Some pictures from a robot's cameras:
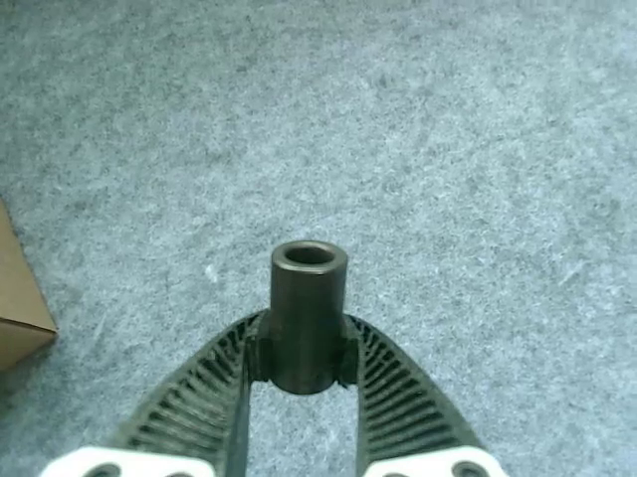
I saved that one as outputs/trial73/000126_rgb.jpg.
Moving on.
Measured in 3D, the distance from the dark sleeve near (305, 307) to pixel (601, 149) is 7.1 inches.
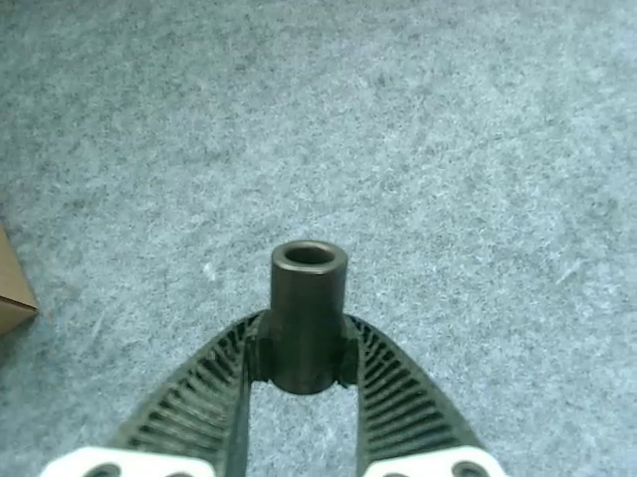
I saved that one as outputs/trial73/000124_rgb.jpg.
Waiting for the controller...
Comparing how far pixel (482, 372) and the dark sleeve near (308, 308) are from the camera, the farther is pixel (482, 372).
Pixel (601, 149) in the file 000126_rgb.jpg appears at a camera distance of 8.3 inches.
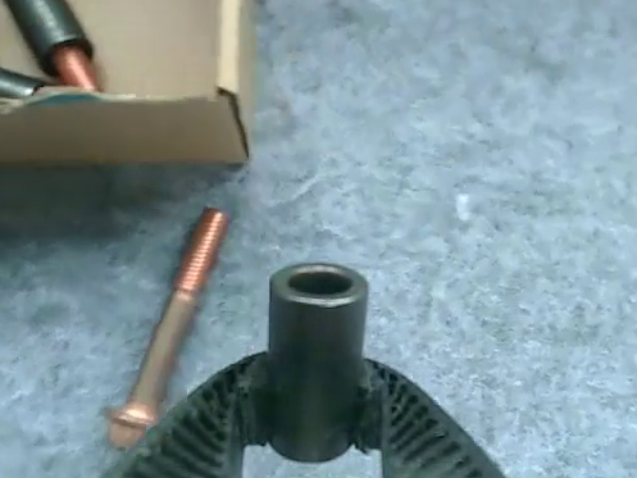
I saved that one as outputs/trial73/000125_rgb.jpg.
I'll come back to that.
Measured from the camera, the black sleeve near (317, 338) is 4.1 inches away.
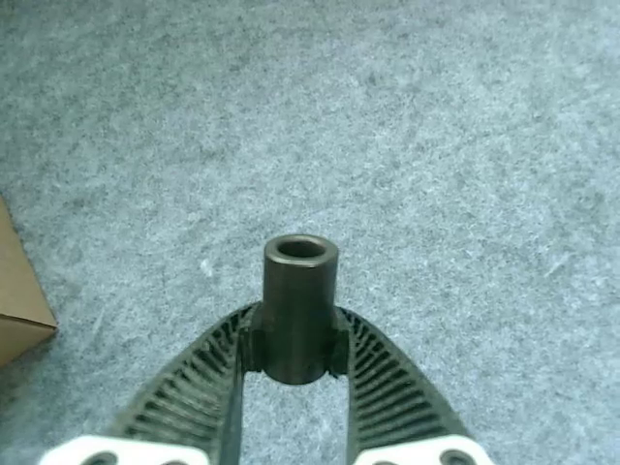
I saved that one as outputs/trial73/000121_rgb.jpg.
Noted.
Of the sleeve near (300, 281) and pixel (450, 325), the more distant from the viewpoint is pixel (450, 325).
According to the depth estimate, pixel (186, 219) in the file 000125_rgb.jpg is 7.5 inches from the camera.
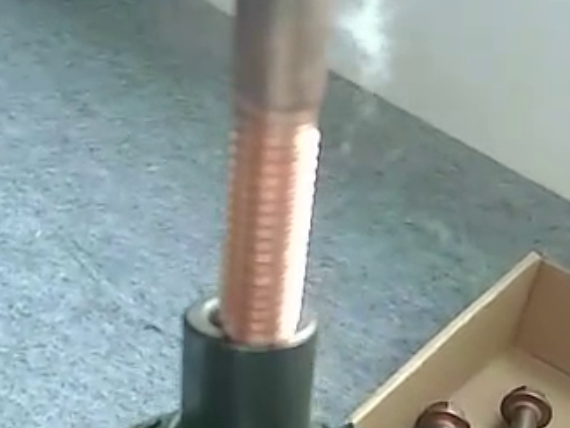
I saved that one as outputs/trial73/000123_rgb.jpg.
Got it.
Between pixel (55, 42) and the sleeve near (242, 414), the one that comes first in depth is the sleeve near (242, 414).
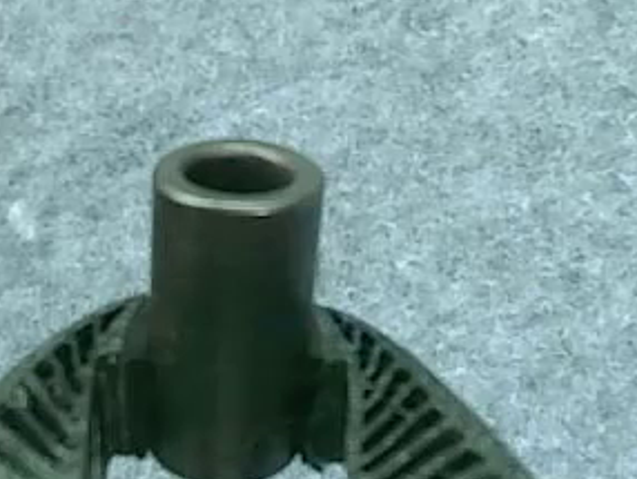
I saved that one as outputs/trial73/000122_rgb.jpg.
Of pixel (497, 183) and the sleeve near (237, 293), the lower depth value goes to the sleeve near (237, 293).
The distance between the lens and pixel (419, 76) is 8.1 inches.
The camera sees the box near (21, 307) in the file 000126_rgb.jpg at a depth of 7.3 inches.
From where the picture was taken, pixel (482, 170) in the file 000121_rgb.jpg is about 8.3 inches away.
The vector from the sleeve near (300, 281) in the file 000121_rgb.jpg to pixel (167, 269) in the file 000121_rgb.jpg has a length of 4.8 inches.
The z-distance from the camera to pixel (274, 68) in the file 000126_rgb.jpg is 9.5 inches.
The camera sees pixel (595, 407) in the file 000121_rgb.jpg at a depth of 6.7 inches.
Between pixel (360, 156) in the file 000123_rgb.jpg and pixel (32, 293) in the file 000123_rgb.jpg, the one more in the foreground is pixel (32, 293) in the file 000123_rgb.jpg.
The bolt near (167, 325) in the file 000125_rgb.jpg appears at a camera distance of 6.9 inches.
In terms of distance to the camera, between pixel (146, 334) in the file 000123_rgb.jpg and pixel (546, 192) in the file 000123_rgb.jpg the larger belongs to pixel (546, 192) in the file 000123_rgb.jpg.
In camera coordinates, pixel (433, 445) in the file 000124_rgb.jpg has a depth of 3.2 inches.
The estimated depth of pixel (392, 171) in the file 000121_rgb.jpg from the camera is 8.4 inches.
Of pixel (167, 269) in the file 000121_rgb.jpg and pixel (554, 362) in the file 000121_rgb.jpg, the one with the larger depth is pixel (167, 269) in the file 000121_rgb.jpg.
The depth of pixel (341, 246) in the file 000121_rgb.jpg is 8.0 inches.
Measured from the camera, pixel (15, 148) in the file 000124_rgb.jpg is 9.3 inches away.
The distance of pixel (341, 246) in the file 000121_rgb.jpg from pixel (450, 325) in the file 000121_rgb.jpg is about 2.3 inches.
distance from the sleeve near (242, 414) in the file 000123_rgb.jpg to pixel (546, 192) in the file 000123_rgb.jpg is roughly 18.1 inches
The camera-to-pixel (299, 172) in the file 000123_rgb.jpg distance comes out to 3.7 inches.
